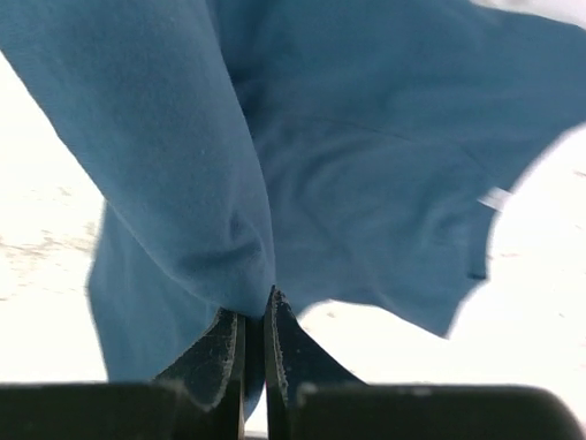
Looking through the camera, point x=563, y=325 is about 43.9 centimeters away.
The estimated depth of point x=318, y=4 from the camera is 24.2 centimeters.
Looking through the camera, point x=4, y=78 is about 23.6 centimeters away.
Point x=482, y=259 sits 36.5 centimeters from the camera.
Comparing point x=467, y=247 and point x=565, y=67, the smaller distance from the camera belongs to point x=565, y=67.
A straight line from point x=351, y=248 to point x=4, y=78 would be 24.2 centimeters long.
